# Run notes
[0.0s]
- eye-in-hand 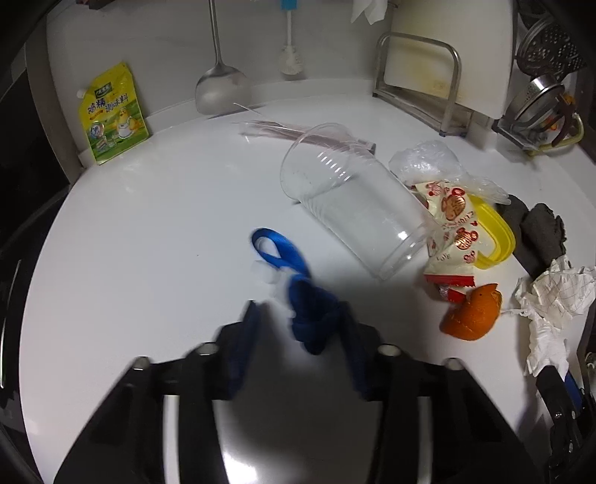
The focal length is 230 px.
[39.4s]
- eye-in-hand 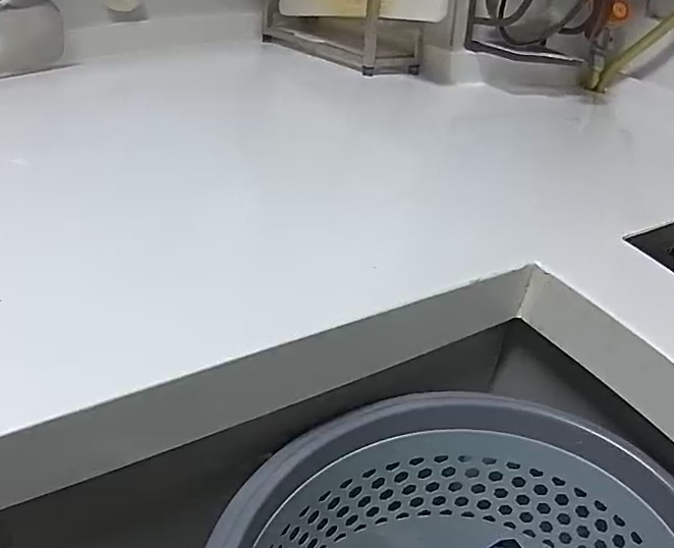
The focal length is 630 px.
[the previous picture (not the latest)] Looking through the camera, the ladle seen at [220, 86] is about 27.9cm away.
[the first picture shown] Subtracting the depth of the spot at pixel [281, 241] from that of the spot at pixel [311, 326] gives -5.0cm.
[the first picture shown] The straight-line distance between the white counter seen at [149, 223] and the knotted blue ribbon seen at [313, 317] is 17.3cm.
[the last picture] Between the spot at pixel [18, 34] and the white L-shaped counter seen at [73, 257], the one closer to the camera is the white L-shaped counter seen at [73, 257].
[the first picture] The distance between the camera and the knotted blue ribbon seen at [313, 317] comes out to 11.5cm.
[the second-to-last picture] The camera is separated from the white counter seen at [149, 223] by 18.2cm.
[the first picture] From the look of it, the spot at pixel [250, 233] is 16.9cm from the camera.
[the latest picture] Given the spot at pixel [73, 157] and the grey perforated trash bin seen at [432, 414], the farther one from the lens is the spot at pixel [73, 157].
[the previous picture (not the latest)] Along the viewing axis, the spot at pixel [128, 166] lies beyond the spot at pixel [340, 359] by 15.1cm.
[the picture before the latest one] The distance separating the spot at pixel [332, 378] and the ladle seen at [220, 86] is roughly 39.7cm.
